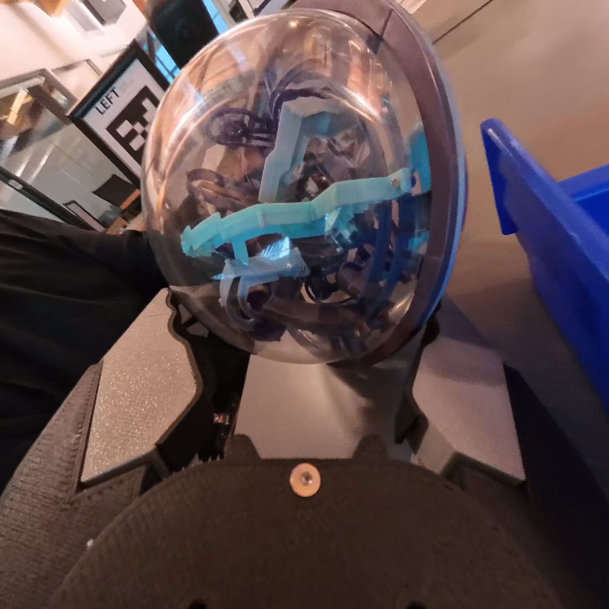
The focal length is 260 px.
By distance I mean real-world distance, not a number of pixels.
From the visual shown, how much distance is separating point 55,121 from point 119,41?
2.492 metres

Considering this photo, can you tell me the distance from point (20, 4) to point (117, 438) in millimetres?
6381

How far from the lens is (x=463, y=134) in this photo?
0.263m

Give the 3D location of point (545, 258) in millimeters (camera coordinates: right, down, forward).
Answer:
(88, -17, 93)

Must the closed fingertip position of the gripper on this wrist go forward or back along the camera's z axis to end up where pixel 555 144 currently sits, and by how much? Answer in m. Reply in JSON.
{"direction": "forward", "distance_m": 0.040}

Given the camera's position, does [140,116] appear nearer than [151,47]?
Yes

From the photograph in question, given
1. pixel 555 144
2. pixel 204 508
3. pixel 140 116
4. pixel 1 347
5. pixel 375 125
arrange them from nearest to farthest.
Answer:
pixel 204 508
pixel 375 125
pixel 555 144
pixel 1 347
pixel 140 116

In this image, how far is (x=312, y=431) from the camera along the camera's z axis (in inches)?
6.87

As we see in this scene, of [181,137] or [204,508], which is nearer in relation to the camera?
[204,508]

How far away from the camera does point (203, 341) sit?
41.3cm

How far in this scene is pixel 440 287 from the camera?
0.078 m

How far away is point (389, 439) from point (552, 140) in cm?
25.3

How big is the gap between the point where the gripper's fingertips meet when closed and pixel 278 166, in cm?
7.7

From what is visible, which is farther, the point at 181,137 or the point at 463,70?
the point at 463,70

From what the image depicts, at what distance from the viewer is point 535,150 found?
0.200 meters

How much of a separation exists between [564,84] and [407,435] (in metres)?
0.334

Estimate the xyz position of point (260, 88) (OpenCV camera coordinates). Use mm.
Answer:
(-15, -72, 85)

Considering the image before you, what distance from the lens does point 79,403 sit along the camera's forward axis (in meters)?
0.068

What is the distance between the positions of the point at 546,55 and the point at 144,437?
44.5 centimetres

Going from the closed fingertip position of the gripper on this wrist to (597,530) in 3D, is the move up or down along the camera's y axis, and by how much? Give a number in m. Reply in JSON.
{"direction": "down", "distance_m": 0.056}

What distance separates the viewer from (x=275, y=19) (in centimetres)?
8.4

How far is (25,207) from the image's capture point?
2910 millimetres

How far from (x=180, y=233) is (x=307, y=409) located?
0.475ft

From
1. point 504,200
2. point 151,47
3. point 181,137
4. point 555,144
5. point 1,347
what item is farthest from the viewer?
point 151,47

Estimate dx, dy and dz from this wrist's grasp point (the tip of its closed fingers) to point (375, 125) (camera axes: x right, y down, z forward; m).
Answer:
(0.021, -0.037, -0.080)

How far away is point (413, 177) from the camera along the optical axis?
7.2 cm

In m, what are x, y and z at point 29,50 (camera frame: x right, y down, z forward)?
(-3.583, -3.310, 3.330)
